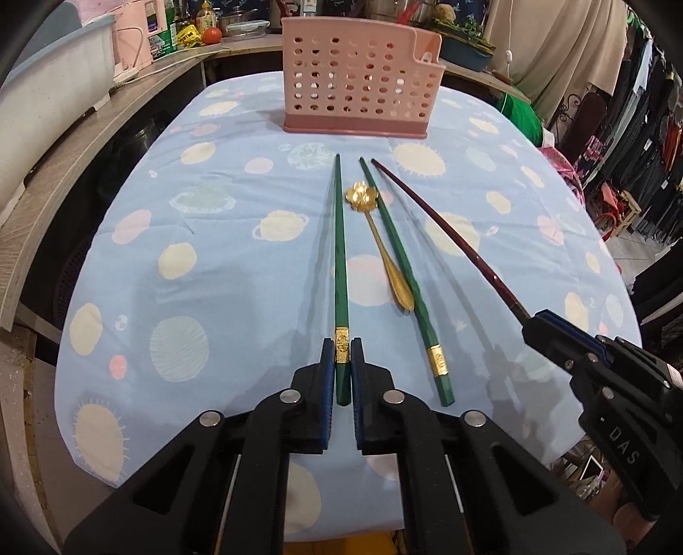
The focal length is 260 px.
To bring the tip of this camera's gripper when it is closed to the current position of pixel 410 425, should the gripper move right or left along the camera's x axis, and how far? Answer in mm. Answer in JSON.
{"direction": "right", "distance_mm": 19}

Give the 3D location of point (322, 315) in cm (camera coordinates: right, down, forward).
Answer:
(-1.2, 2.5, 16.7)

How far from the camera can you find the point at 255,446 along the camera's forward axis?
56 millimetres

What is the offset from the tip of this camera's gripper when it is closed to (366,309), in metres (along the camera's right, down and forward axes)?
(0.016, -0.013, 0.041)

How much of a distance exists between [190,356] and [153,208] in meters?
0.159

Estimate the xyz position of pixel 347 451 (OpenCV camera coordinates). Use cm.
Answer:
(0.3, 9.9, 12.5)

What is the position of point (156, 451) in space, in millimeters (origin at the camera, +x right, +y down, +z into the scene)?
(-117, 110, 106)

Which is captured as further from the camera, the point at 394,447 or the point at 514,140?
the point at 514,140

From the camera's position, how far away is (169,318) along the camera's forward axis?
153 millimetres

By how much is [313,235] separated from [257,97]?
0.316 metres

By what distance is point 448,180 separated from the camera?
0.836 ft

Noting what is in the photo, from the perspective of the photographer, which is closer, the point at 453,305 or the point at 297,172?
the point at 453,305

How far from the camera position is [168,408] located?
123 mm

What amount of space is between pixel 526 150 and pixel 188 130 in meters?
0.553

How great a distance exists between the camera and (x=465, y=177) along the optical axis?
0.262 meters

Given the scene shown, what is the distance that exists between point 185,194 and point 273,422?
0.233 m

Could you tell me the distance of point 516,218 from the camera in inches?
9.39

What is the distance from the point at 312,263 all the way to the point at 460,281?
114 mm

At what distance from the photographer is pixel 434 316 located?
17.3 centimetres

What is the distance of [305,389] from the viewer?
0.279ft

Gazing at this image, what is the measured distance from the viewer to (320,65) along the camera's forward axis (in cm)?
20.9

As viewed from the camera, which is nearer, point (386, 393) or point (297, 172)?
point (386, 393)

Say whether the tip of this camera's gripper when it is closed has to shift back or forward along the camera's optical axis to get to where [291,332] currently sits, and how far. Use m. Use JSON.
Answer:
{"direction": "forward", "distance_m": 0.029}

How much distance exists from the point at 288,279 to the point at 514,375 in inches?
7.06

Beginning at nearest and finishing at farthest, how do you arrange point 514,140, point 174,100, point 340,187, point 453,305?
point 453,305
point 340,187
point 514,140
point 174,100

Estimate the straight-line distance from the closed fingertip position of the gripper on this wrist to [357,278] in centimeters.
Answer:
6.4

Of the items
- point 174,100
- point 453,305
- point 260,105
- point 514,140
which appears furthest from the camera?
point 174,100
